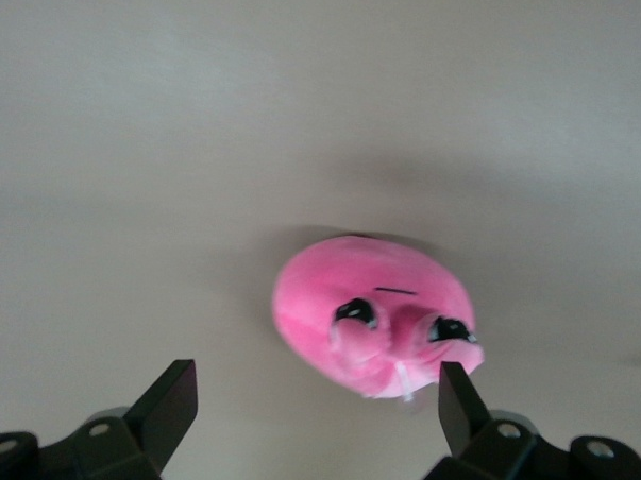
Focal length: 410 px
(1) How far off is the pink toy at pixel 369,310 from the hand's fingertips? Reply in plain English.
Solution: Estimated at 13.4 centimeters.
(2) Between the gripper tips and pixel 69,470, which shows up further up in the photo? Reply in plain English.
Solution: In the photo, the gripper tips appear further up.
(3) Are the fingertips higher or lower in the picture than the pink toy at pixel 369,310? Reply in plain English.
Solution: The fingertips are lower in the picture.
